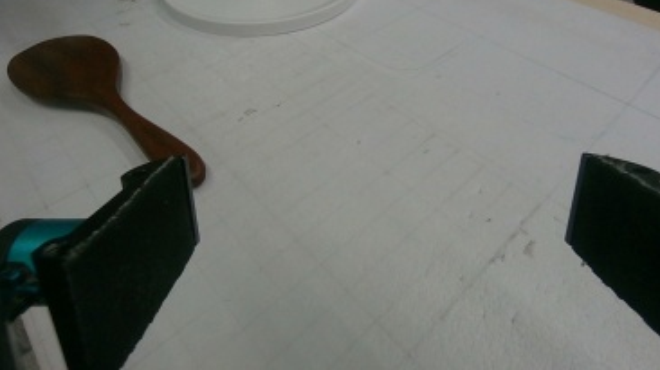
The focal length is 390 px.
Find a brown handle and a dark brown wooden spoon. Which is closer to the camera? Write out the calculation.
Brown handle: pixel (159, 143), depth ≈ 24.3 cm
Dark brown wooden spoon: pixel (64, 71), depth ≈ 29.4 cm
Compare the depths: 24.3 < 29.4
Closer to the camera: brown handle
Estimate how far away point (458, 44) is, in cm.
34.0
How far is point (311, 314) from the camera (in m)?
0.18
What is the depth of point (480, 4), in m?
0.39
